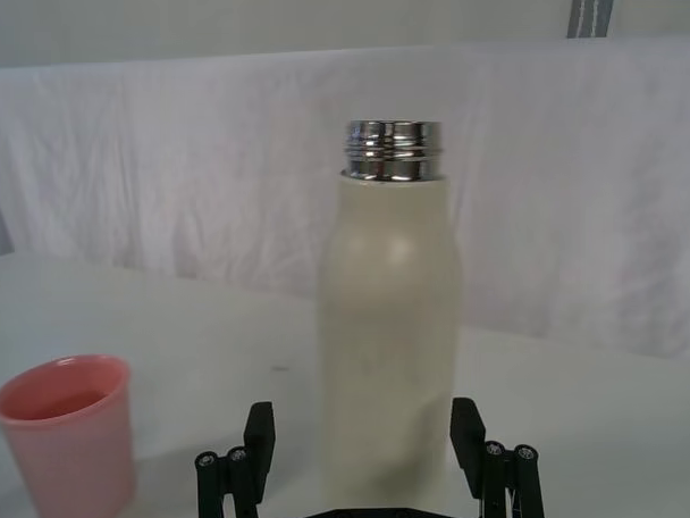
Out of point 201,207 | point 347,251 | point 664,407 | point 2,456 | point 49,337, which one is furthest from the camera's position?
point 201,207

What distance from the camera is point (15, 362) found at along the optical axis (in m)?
0.43

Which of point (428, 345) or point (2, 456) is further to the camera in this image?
point (2, 456)

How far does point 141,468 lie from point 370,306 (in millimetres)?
231

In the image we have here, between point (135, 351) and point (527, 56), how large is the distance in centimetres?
51.0

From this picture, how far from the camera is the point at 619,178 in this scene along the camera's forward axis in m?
0.46

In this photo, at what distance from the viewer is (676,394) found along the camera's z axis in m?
0.38

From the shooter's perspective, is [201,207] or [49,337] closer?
[49,337]

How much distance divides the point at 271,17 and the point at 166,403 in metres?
0.70

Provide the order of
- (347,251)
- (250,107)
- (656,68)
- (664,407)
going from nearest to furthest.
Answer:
(347,251)
(664,407)
(656,68)
(250,107)

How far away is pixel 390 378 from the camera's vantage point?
0.19 m

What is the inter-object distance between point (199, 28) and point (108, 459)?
841 mm

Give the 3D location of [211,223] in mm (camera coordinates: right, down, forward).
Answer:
(-204, -54, 685)

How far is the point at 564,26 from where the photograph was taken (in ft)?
2.09

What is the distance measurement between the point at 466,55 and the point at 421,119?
0.270ft

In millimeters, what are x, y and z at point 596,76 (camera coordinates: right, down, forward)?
(252, -183, 448)

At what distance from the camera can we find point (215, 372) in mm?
419

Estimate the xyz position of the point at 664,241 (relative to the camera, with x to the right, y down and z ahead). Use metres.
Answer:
(0.333, -0.018, 0.460)

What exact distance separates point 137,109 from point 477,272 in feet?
1.81

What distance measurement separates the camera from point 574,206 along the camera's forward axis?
0.48m

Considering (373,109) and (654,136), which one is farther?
(373,109)

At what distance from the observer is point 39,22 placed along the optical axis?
101.8 cm

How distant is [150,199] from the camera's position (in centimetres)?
71.8
